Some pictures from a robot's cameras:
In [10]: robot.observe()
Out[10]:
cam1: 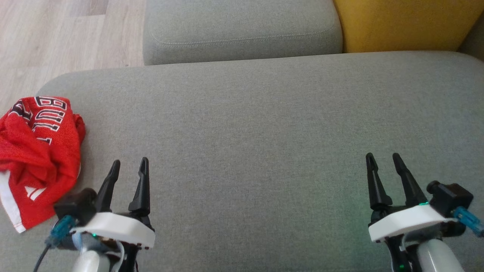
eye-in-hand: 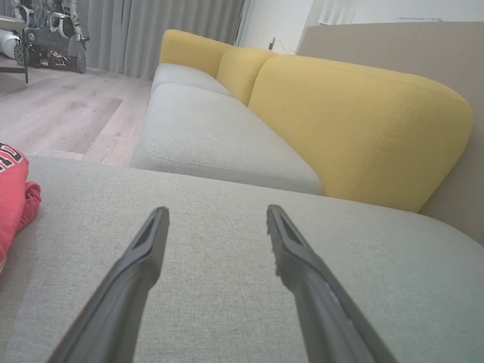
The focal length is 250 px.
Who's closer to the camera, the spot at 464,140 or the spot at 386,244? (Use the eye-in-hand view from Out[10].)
The spot at 386,244
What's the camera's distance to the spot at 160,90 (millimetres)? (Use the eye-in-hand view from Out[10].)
1248 millimeters
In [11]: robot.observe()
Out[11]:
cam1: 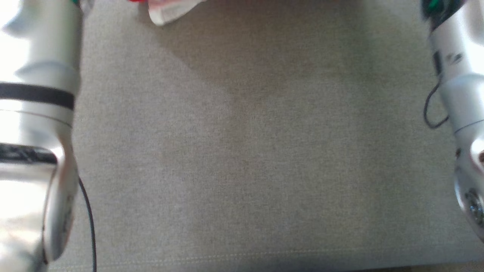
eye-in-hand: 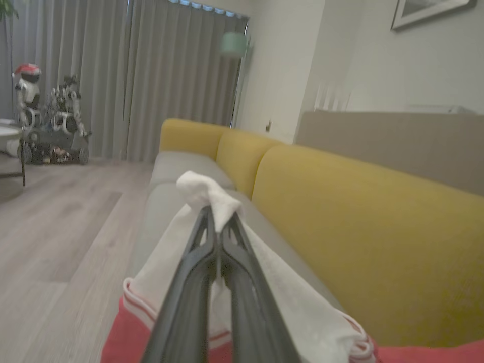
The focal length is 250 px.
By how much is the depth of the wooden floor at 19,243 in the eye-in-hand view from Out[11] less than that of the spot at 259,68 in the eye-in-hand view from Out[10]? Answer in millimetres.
534 millimeters
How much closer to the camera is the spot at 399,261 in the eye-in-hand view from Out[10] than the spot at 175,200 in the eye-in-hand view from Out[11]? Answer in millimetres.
709 millimeters
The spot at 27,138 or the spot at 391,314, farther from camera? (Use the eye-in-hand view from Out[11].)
The spot at 27,138
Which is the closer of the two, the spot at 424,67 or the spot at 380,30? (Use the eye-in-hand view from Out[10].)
The spot at 424,67
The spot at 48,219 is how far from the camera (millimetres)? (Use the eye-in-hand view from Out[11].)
1369 millimeters
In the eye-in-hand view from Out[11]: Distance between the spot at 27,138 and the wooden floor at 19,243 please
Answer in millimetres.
1786 millimeters
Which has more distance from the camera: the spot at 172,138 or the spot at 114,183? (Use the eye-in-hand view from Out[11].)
The spot at 172,138
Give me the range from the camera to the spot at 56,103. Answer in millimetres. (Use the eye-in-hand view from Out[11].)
2606 millimeters
